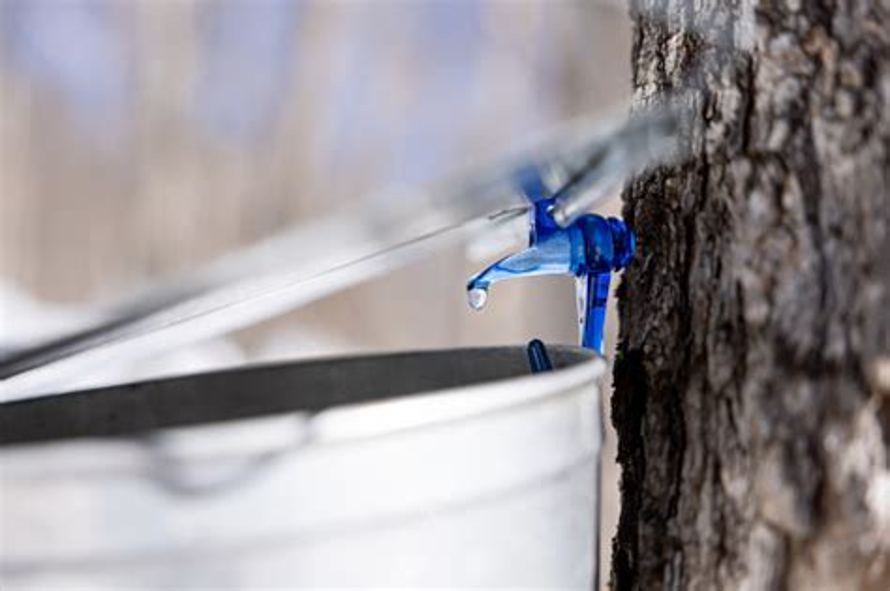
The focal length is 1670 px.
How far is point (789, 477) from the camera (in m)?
0.57
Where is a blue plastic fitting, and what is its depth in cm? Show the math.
Pixel: (566, 259)
Edge pixels: (472, 278), (629, 261)
Span in the image = √((629 - 472)² + (278 - 261)²) = 158 px
Actual span ≈ 6.0 cm
Depth = focal length × actual span / span in the image = 1670 × 6.0 / 158 = 63.4 cm
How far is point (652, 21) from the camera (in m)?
0.68
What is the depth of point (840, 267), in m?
0.56
